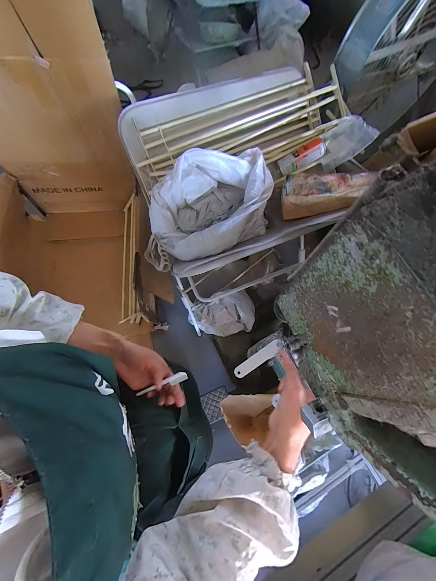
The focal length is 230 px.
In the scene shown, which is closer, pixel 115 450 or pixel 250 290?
pixel 115 450

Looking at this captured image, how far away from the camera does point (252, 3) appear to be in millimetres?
1871

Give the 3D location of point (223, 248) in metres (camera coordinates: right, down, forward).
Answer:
(0.014, -0.117, 0.653)

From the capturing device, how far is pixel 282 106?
2.837ft

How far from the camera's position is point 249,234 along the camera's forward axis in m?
0.736

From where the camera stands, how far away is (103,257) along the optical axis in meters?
1.470

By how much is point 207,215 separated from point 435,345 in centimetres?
76.5

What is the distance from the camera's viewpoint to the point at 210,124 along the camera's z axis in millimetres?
842

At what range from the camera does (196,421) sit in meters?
0.545

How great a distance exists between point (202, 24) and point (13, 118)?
1.773 meters

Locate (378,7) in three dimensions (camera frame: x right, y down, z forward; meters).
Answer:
(0.702, -1.237, 1.023)

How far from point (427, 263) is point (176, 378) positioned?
1.295ft

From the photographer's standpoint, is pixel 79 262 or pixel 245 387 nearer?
pixel 245 387

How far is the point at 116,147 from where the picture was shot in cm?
113.2

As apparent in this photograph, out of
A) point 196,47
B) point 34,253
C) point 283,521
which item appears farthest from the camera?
point 196,47

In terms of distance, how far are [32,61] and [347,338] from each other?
45.28 inches

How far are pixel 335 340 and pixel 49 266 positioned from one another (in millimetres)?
1730

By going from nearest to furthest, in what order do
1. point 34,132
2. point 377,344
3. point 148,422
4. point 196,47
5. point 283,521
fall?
point 377,344 → point 283,521 → point 148,422 → point 34,132 → point 196,47

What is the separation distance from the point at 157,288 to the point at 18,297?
64.8 cm

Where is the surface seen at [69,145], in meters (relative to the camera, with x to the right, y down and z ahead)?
(-0.690, -0.670, 1.085)

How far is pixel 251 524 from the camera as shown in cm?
25.9

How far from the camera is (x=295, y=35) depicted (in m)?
1.822

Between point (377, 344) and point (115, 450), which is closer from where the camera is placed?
point (377, 344)
